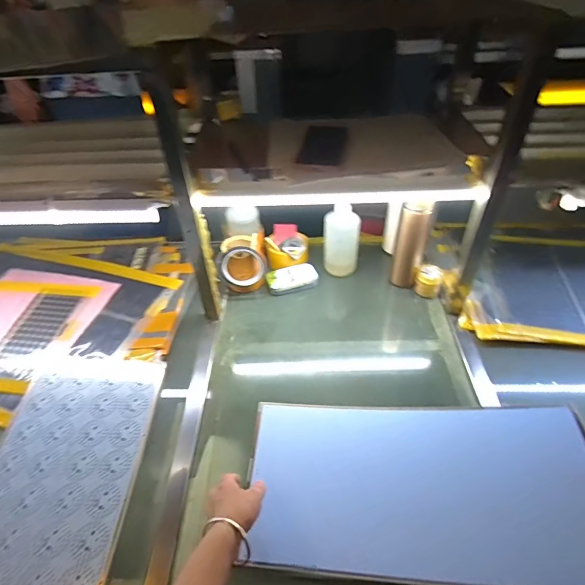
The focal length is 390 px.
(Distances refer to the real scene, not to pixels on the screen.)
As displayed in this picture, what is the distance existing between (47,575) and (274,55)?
5.764 ft

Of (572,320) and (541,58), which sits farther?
(572,320)

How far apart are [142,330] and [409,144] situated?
2.081ft

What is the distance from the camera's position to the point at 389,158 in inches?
28.41

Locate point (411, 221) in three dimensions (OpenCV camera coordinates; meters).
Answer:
(0.245, -0.146, 0.825)

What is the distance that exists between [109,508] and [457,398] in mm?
587

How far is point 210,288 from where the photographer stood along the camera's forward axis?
30.97 inches

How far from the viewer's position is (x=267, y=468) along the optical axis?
603mm

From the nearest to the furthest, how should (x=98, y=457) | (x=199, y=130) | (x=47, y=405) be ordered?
(x=98, y=457) → (x=47, y=405) → (x=199, y=130)

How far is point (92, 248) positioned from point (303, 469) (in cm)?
82.4

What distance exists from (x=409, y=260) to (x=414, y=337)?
17.1cm

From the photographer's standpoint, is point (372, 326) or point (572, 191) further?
point (372, 326)

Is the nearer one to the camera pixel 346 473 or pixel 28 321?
pixel 346 473

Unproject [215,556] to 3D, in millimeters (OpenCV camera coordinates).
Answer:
(-80, 271, 395)

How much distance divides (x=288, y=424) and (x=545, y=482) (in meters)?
0.371

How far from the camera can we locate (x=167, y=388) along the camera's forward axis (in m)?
0.714

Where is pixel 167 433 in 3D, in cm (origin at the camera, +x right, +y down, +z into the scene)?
(-21.4, 24.1, 65.5)

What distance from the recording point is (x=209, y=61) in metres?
1.724

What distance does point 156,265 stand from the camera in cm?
98.9

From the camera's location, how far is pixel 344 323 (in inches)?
39.84

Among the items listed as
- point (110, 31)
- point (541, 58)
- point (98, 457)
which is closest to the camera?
point (541, 58)

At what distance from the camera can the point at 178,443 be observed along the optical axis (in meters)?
0.642

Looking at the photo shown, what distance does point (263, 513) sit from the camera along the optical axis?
555mm
